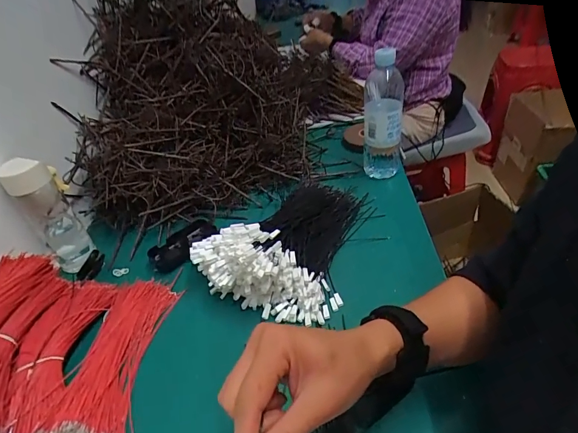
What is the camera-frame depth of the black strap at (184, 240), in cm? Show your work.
Edges: (152, 266), (215, 226)
Physical size across the view ≈ 12.1 cm
Size in pixels = √((215 − 152)² + (266 − 226)²) = 75 px
Focal length ≈ 380 px
Depth = focal length × physical size ÷ size in pixels = 380 × 12.1 ÷ 75 = 61.3 cm
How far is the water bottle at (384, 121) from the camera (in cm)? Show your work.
Edges: (387, 46), (378, 179)
Physical size across the view ≈ 23.1 cm
Size in pixels = √((387 − 378)² + (179 − 46)²) = 133 px
Depth = focal length × physical size ÷ size in pixels = 380 × 23.1 ÷ 133 = 66.0 cm
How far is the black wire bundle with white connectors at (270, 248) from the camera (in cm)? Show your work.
Edges: (191, 243), (345, 242)
Physical size across the view ≈ 22.9 cm
Size in pixels = √((345 − 191)² + (243 − 242)²) = 154 px
Depth = focal length × physical size ÷ size in pixels = 380 × 22.9 ÷ 154 = 56.5 cm
